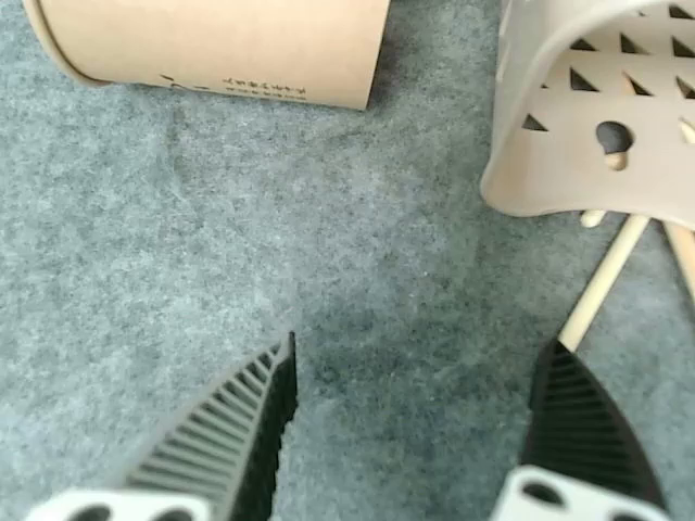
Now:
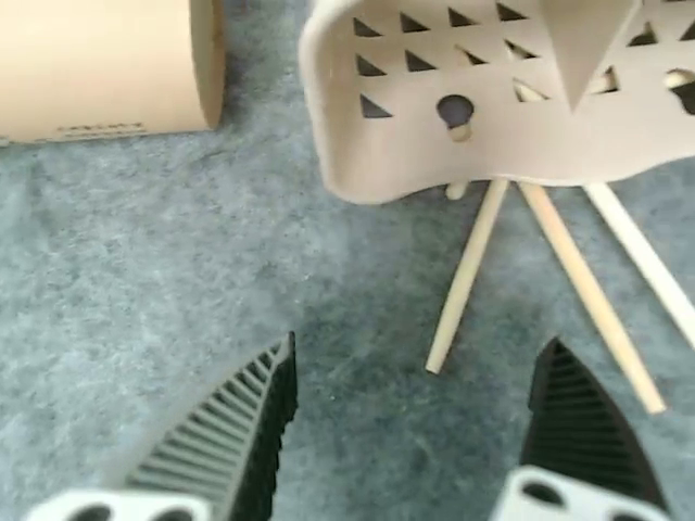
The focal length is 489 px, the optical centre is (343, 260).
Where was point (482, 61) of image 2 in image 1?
[648, 93]
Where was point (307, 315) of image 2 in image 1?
[420, 311]
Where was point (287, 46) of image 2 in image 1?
[442, 40]
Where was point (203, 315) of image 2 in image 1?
[316, 289]
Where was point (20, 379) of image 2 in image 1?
[131, 313]
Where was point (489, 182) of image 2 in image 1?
[627, 216]
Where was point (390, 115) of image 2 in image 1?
[545, 129]
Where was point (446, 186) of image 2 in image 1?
[584, 211]
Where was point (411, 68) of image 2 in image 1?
[573, 87]
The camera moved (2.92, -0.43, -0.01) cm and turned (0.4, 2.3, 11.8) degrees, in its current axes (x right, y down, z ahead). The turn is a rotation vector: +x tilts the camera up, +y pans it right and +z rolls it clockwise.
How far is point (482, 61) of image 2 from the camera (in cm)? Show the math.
Match in image 1: (648, 93)
Lens distortion: small
Corrected for the turn = (648, 93) rotated by (-0.4, -2.3, -11.8) degrees = (582, 45)
Shift in x = 582 - 482 = 100 px
Pixels from centre = 582 - 343 = 239 px
Depth = (focal length × move right - pixels from centre × move ahead) / shift = (489 × 2.92 - 239 × (-0.01)) / 100 = (1427.88 - (-2.39)) / 100 = 1430.27 / 100 = 14.3 cm
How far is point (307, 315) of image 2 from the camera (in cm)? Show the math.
Match in image 1: (420, 311)
Lens distortion: small
Corrected for the turn = (420, 311) rotated by (-0.4, -2.3, -11.8) degrees = (409, 299)
Shift in x = 409 - 307 = 102 px
Pixels from centre = 409 - 343 = 66 px
Depth = (focal length × move right - pixels from centre × move ahead) / shift = (489 × 2.92 - 66 × (-0.01)) / 102 = (1427.88 - (-0.66)) / 102 = 1428.54 / 102 = 14.0 cm
